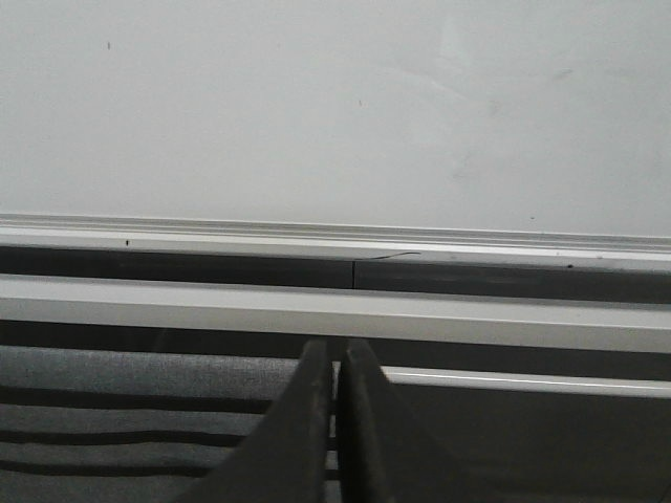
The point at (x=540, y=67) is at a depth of 206 millimetres.
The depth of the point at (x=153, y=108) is 228 millimetres.
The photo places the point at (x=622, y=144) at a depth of 222 millimetres.
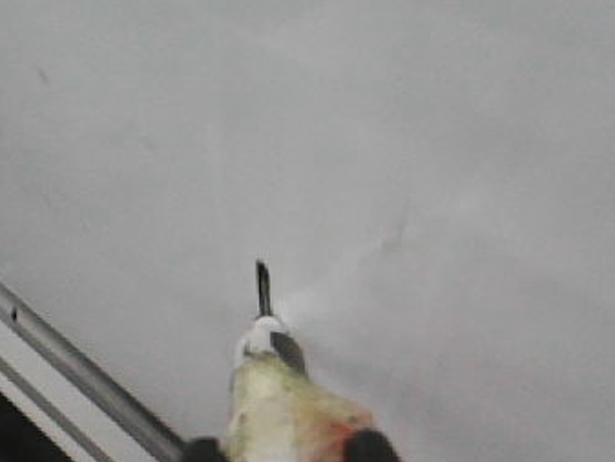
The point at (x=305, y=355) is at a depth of 195 millimetres.
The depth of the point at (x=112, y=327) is 263 millimetres.
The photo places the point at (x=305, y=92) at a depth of 150 millimetres.
